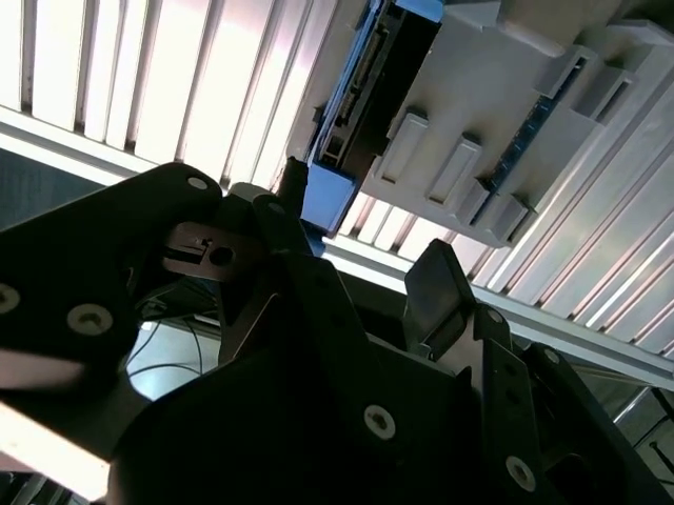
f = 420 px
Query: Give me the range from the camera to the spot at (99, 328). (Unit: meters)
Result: Along the camera's viewing axis, the spot at (99, 328) is 0.061 m out.
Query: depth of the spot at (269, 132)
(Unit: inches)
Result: The estimated depth of the spot at (269, 132) from the camera is 12.8 in.
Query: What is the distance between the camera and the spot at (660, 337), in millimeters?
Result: Relative to the camera, the spot at (660, 337) sits at a depth of 421 mm.
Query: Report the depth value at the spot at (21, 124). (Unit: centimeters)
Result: From where the picture was taken, the spot at (21, 124) is about 32.5 cm away.
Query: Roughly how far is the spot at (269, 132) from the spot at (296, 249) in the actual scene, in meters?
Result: Going straight from the spot at (269, 132) to the spot at (296, 249) covers 0.248 m.
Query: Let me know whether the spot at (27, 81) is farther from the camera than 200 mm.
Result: Yes
